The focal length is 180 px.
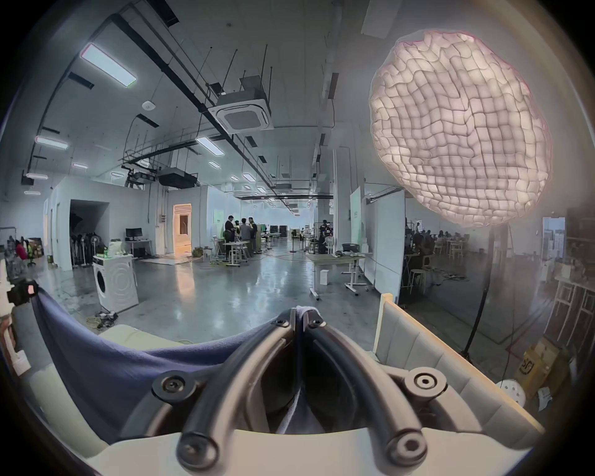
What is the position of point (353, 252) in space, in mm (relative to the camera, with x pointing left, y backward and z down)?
(-1113, -3396, 279)

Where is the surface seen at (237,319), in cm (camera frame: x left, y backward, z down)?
(83.2, -218.3, 112.1)

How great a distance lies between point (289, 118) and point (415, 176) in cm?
598.3

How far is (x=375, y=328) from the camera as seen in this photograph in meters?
1.868

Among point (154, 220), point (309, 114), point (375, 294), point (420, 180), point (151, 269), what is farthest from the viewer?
point (154, 220)

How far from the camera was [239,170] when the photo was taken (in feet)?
22.332

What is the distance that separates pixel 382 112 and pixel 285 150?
7354 mm

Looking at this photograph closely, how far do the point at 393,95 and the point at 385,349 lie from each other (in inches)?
47.54

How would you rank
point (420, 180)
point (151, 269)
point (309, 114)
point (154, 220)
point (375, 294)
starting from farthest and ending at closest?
1. point (154, 220)
2. point (309, 114)
3. point (151, 269)
4. point (375, 294)
5. point (420, 180)

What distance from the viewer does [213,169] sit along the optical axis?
21.732 feet

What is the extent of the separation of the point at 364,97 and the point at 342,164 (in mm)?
2429

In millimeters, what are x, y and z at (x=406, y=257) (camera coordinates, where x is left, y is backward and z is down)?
(-2320, -3282, 410)

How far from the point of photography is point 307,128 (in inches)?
226.29

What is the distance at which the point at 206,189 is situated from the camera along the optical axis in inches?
249.58

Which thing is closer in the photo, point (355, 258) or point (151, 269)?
point (355, 258)

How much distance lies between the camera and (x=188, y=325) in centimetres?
184.2

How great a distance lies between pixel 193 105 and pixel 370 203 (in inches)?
228.64

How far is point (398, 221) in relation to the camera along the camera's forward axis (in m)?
2.349

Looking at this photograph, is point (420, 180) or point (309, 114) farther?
point (309, 114)

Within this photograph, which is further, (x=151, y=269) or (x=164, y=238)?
(x=164, y=238)

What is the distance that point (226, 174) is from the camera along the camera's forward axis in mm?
6737

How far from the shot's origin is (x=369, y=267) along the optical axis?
368.8 cm

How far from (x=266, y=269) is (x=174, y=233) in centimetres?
450.3
